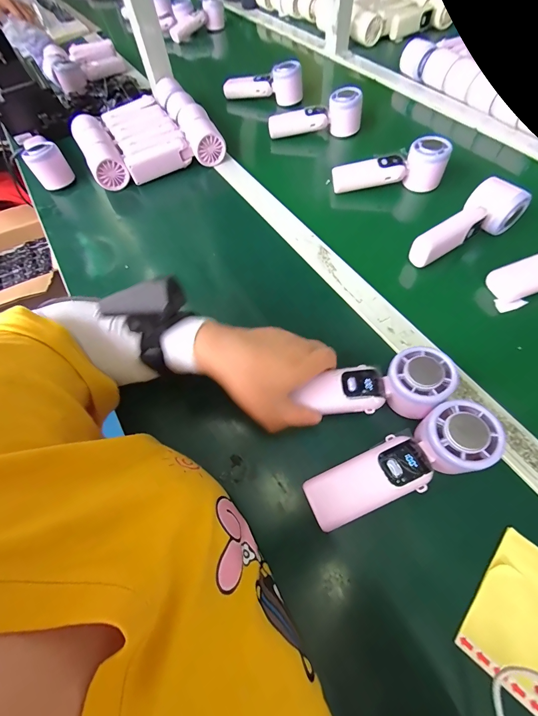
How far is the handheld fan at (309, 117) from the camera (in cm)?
55.5
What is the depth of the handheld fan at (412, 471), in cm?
27.0
